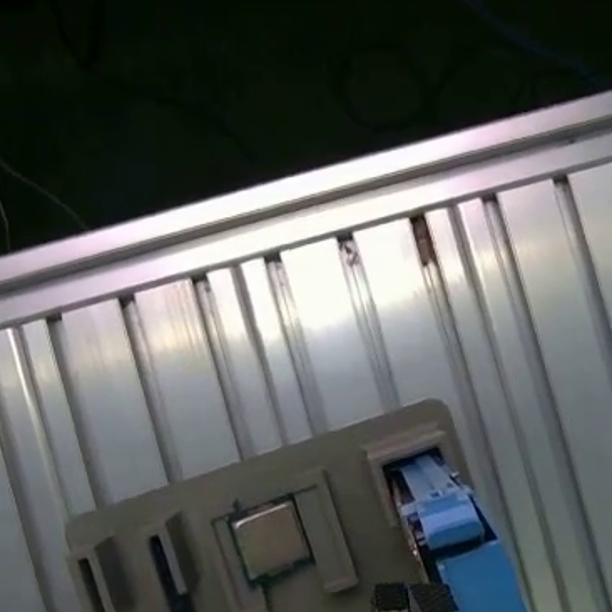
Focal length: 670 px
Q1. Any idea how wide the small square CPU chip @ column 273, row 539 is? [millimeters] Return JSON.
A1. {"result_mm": 32}

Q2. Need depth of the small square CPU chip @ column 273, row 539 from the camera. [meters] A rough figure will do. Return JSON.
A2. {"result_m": 0.33}

